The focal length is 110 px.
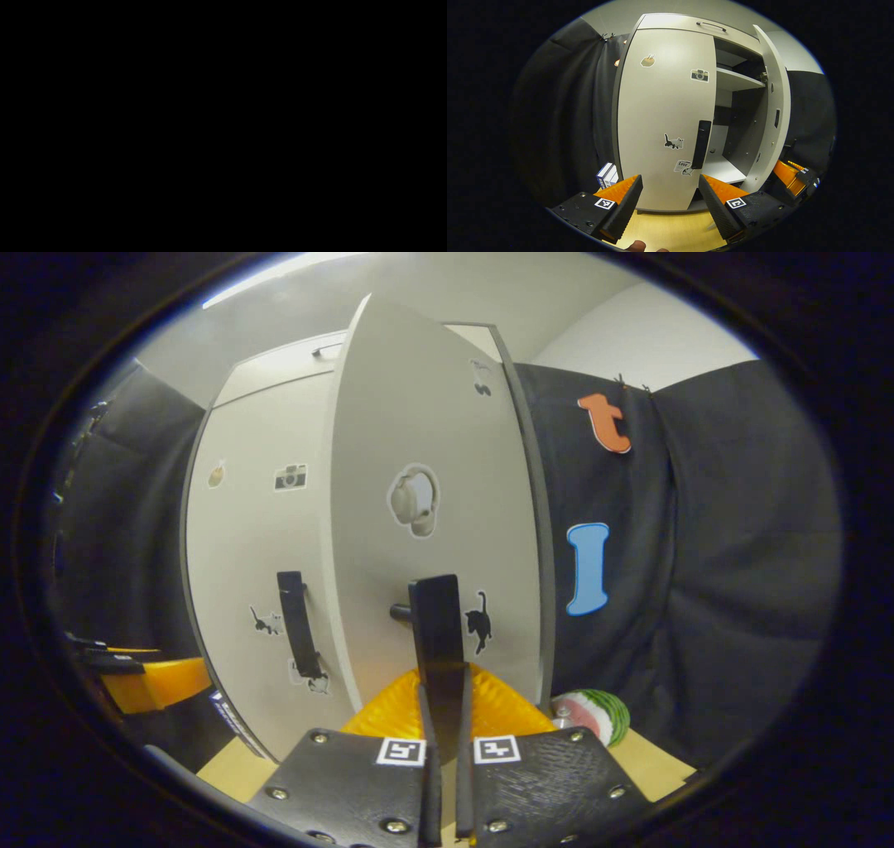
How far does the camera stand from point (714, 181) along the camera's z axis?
0.368 ft

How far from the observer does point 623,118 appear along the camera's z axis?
0.25m

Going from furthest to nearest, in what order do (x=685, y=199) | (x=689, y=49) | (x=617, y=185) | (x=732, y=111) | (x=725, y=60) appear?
(x=732, y=111), (x=725, y=60), (x=685, y=199), (x=689, y=49), (x=617, y=185)

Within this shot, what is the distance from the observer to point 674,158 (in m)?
0.29

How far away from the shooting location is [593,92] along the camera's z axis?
56.4 cm

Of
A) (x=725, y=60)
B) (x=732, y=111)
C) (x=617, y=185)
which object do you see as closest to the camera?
(x=617, y=185)

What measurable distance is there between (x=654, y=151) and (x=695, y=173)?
14.7cm

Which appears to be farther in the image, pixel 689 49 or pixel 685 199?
pixel 685 199

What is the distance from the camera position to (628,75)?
233mm

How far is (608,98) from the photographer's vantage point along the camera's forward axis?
1.998ft

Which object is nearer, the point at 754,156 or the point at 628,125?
the point at 628,125

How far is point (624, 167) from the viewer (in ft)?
0.94

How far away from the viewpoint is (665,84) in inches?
9.67

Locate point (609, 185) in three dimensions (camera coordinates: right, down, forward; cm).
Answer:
(-27.6, 29.6, 39.2)

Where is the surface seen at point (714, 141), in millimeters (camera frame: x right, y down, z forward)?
(250, 89, 586)

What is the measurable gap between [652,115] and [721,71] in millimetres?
259

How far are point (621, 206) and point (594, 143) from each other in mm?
733

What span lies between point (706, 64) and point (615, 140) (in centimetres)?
32.8

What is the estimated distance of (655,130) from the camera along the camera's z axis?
268 millimetres

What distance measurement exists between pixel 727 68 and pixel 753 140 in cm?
44.8

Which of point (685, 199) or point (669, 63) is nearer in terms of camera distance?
point (669, 63)

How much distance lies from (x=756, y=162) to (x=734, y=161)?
6.40 inches

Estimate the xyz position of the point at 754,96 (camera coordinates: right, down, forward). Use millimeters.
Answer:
(355, -149, 356)
